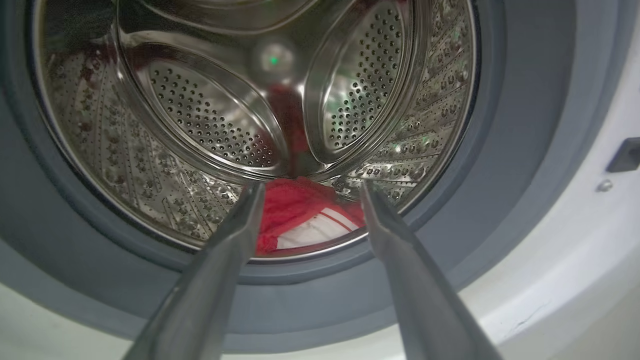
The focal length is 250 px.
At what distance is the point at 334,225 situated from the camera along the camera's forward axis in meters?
0.337

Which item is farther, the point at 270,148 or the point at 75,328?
the point at 270,148

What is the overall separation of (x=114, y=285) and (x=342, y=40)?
17.91 inches

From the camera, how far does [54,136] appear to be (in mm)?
165

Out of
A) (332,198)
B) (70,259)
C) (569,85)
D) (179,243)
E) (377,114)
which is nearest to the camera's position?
(569,85)

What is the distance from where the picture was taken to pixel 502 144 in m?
0.148

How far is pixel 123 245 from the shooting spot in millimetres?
200

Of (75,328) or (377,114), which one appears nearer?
(75,328)

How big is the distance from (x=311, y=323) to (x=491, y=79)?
0.219m

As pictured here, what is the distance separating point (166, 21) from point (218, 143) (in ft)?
0.756

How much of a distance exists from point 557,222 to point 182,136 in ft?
1.870

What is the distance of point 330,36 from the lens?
429 millimetres

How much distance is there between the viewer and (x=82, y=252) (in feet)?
0.540

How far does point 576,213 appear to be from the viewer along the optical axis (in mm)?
153

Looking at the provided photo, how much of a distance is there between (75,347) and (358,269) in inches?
9.38

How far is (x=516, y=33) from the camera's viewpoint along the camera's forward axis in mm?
119

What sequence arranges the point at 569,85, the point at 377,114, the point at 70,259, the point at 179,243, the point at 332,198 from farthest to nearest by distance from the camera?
the point at 377,114, the point at 332,198, the point at 179,243, the point at 70,259, the point at 569,85

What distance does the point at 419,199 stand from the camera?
228mm

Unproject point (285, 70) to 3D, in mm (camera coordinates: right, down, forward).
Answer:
(-60, -188, 450)

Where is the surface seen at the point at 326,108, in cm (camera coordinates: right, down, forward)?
(1.6, -13.2, 50.3)

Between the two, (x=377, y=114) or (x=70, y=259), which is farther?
(x=377, y=114)

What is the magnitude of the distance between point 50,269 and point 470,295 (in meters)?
0.294

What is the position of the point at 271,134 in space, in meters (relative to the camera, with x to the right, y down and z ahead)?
(-0.097, -0.082, 0.516)
